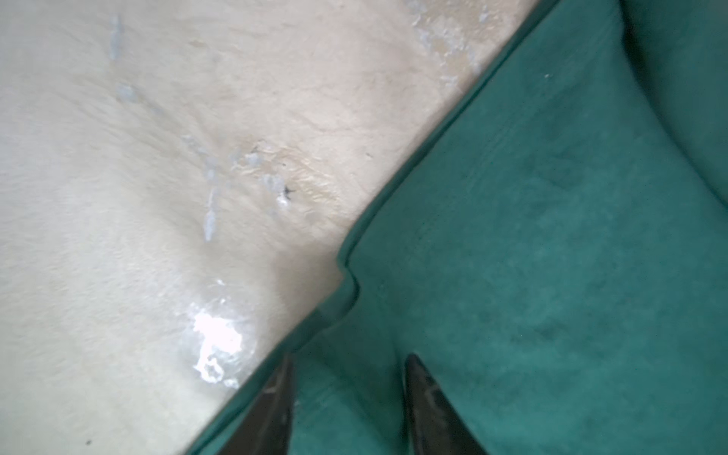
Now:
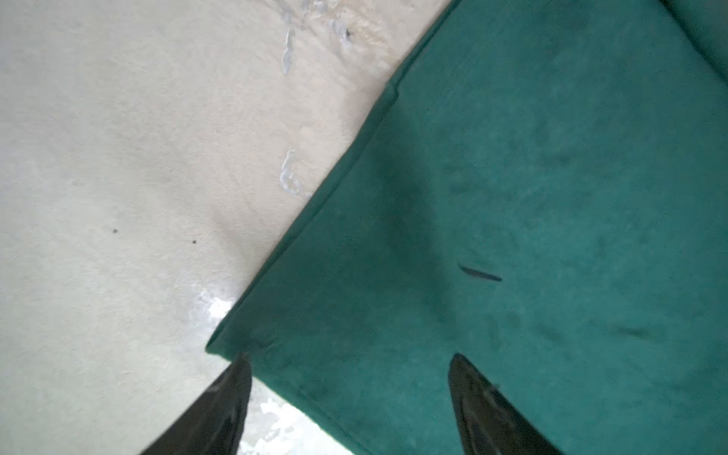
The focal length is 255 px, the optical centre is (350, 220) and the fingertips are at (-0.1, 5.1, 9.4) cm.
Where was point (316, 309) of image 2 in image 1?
out of view
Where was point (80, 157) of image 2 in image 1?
out of view
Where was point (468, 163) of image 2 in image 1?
[429, 340]
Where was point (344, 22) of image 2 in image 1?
[282, 177]
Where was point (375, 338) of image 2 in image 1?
out of view
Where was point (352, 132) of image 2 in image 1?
[288, 306]
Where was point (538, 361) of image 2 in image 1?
out of view
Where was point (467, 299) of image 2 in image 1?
out of view
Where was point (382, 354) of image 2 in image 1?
out of view
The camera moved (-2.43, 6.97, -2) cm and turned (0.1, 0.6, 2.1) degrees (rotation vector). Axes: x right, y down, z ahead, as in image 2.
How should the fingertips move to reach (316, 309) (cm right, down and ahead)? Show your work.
Same point in image 1: out of view, so can't triangulate
Depth by eye ~ 11.7 cm
Right of the camera ~ -1.6 cm
Down from the camera ~ 3.9 cm
Offset = (right, down, depth) - fingertips = (-1.6, 3.9, 11.7) - (-0.1, 5.1, 9.4) = (-1.5, -1.2, 2.3) cm
Between the fingers? no
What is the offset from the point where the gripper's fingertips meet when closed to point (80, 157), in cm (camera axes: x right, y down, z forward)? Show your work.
Same point in image 1: out of view, so can't triangulate
Depth by eye ~ 10.3 cm
Right of the camera = (x - centre x) * depth / focal length = (80 - 350) * 10.3 / 255 = -10.9 cm
Down from the camera = (y - centre y) * depth / focal length = (157 - 220) * 10.3 / 255 = -2.5 cm
Offset = (right, down, depth) - fingertips = (-10.9, -2.5, 10.3) - (-0.1, 5.1, 9.4) = (-10.8, -7.6, 0.9) cm
Between the fingers? no
